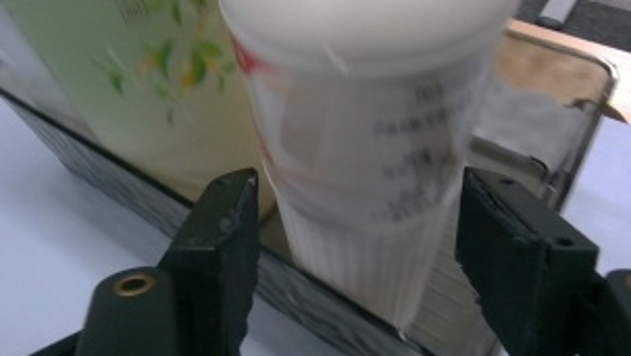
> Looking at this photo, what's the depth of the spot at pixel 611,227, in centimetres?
23 cm
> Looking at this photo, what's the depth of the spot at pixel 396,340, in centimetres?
14 cm
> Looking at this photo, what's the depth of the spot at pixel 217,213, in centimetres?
8 cm
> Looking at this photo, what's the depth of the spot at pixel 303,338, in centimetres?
21 cm
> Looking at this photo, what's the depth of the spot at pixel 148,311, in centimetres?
6 cm
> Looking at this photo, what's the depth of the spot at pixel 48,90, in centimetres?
21 cm
